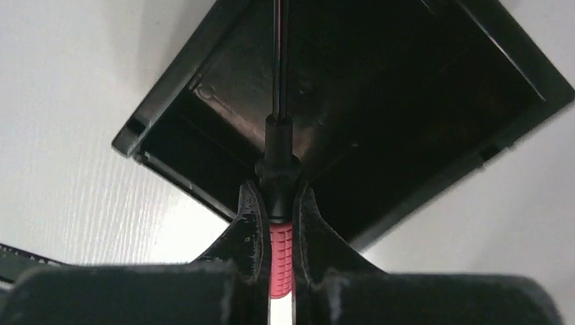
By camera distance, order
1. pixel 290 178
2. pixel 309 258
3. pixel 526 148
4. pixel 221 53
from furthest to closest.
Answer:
pixel 526 148 → pixel 221 53 → pixel 290 178 → pixel 309 258

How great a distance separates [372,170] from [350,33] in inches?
3.01

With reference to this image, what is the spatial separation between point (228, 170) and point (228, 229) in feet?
0.436

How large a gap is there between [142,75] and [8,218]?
18.5cm

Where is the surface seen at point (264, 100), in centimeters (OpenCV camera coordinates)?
(-1.4, -3.8, 22.2)

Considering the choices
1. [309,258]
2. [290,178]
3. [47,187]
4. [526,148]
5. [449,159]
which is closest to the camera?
[309,258]

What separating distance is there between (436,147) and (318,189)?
0.091 m

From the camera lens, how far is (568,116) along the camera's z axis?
218 millimetres

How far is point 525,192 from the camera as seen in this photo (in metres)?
0.249

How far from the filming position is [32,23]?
212mm

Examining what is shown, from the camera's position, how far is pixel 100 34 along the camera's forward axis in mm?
213

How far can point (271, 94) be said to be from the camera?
22.0 cm

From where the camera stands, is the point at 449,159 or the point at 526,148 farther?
the point at 526,148

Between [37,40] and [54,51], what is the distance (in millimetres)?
11

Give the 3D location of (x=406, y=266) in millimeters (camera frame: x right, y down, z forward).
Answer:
(95, 82, 293)

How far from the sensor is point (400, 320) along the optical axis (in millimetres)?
32

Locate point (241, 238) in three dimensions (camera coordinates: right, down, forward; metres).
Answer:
(-0.011, 0.018, 0.090)

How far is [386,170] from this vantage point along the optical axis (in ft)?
0.615

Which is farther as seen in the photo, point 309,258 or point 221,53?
point 221,53

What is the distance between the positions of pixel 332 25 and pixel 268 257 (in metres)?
0.153

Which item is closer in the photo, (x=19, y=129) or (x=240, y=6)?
(x=240, y=6)

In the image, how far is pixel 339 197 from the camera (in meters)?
0.210

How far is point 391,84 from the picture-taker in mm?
212
